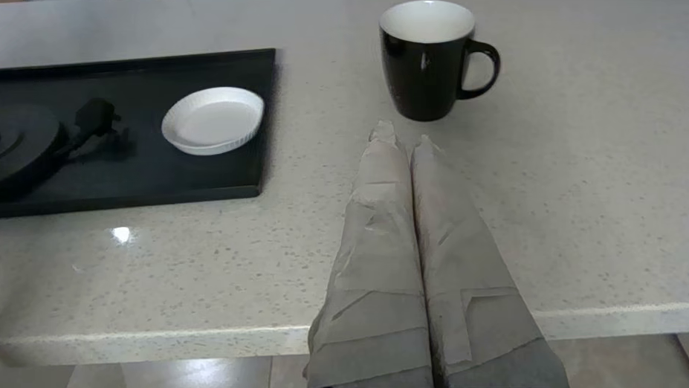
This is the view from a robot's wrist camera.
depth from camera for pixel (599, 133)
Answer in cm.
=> 45.5
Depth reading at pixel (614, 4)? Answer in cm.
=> 63.6
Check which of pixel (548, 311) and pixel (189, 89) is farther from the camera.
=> pixel (189, 89)
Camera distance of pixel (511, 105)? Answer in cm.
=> 49.1
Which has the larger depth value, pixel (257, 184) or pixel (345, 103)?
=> pixel (345, 103)
